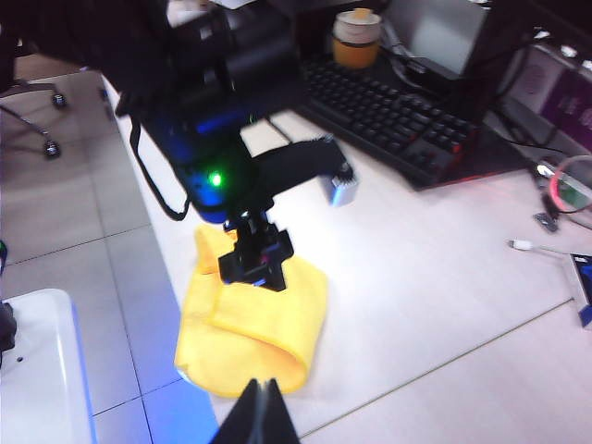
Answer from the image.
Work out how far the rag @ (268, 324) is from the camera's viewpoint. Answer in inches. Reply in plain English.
The estimated depth of the rag @ (268, 324) from the camera is 16.9 in.
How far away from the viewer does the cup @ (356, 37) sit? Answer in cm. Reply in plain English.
The range from the camera to the cup @ (356, 37) is 75.6 cm.
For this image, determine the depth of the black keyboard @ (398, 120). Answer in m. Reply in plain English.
Relative to the camera, the black keyboard @ (398, 120) sits at a depth of 0.683 m.
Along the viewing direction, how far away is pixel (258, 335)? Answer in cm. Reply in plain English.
The z-distance from the camera to pixel (258, 335) is 42.0 cm.
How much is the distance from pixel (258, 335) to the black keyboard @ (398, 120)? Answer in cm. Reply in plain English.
Measured point to point, pixel (258, 335) and the black keyboard @ (398, 120) are 43.1 cm apart.
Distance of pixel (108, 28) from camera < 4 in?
No.
